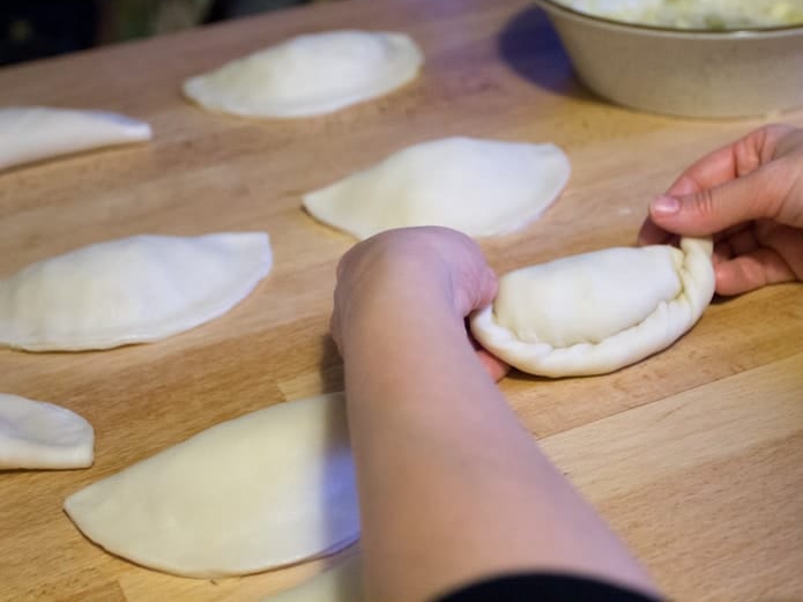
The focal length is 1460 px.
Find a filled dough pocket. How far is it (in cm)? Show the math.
Location: (597, 307)
Endpoints: (477, 340), (713, 277)
Apparent span = √((713 − 477)² + (340 − 277)²) = 244 px
Real span ≈ 11.0 cm
Depth = focal length × real span ÷ apparent span = 1460 × 11.0 ÷ 244 = 65.8 cm
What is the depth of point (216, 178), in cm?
82.8
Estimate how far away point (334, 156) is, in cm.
84.5
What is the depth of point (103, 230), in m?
0.78
